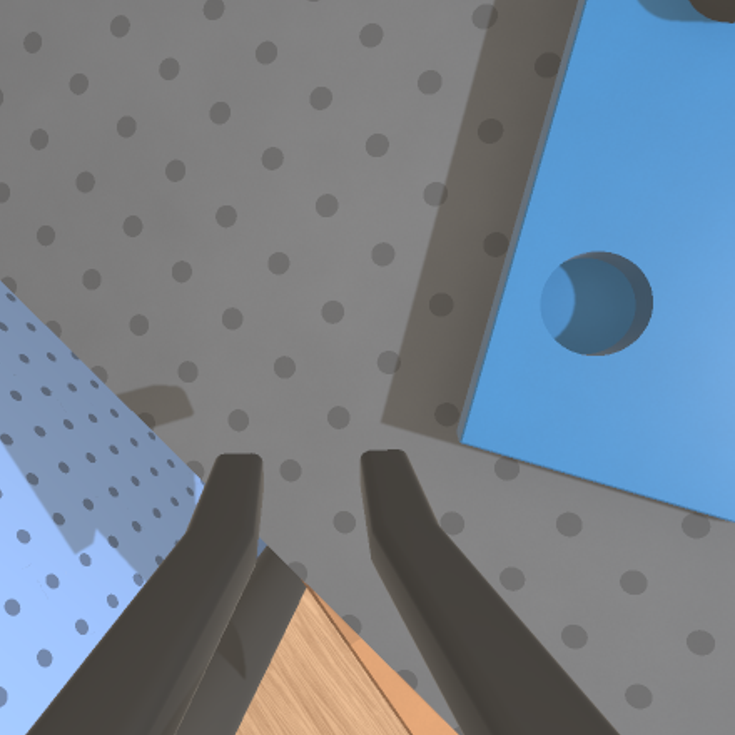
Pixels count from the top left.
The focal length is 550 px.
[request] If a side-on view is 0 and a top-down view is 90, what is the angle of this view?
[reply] 83°
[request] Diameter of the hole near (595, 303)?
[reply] 1.0 inches
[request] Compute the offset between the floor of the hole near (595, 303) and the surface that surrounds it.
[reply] 0.5 inches
